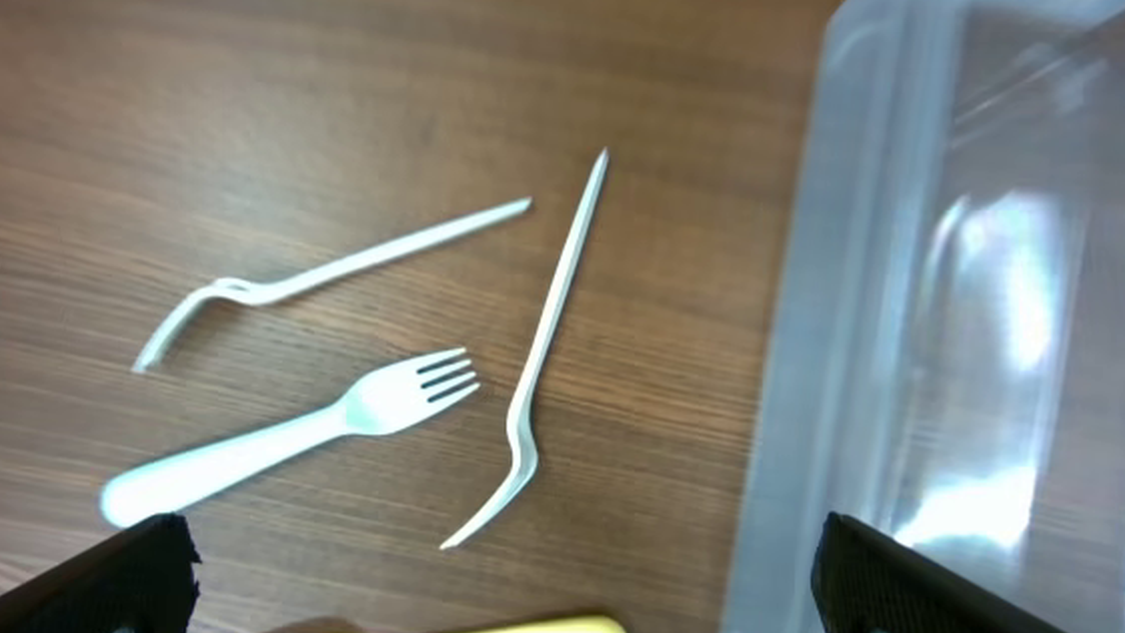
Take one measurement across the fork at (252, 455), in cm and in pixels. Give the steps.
Actual size ≈ 15.7 cm
Opposite edges: (106, 516), (467, 368)
Apparent size = √((467 - 106)² + (516 - 368)²) = 390 px
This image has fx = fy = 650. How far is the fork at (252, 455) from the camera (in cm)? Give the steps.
Depth = focal length · actual size / apparent size = 650 · 15.7 / 390 = 26.2 cm
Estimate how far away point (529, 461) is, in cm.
26.3
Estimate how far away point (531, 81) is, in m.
0.27
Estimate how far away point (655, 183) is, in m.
0.27
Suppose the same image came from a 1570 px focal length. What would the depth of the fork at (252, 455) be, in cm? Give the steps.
Depth = focal length · actual size / apparent size = 1570 · 15.7 / 390 = 63.2 cm
